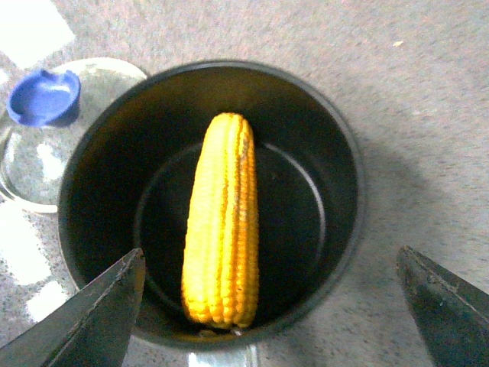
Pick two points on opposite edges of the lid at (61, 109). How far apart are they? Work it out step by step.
Actual size ≈ 16.6 cm
Endpoints: (4, 195), (96, 58)
Size in the image = √((96 − 4)² + (195 − 58)²) = 165 px
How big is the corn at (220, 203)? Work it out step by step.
Actual size ≈ 15.3 cm
Endpoints: (220, 114), (220, 327)
Size in the image = 327 − 114 = 213 px
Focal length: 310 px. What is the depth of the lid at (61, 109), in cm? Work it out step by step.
Depth = focal length × actual size ÷ size in the image = 310 × 16.6 ÷ 165 = 31.2 cm
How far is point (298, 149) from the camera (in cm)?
24.5
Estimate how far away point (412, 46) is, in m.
0.31
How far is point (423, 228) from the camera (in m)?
0.23
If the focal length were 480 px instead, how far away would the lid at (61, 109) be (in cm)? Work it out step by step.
Depth = focal length × actual size ÷ size in the image = 480 × 16.6 ÷ 165 = 48.3 cm
